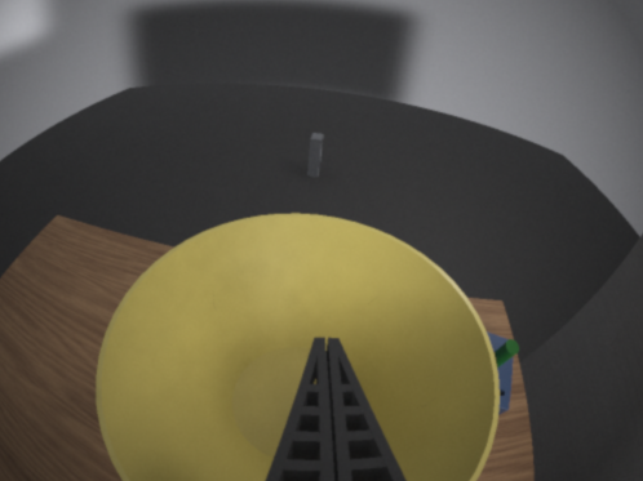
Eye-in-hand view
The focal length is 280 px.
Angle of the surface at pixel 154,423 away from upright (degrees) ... 26 degrees
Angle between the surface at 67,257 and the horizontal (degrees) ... 0 degrees
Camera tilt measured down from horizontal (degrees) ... 43 degrees
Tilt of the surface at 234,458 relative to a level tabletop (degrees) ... 59 degrees
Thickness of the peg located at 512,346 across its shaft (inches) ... 0.7 inches
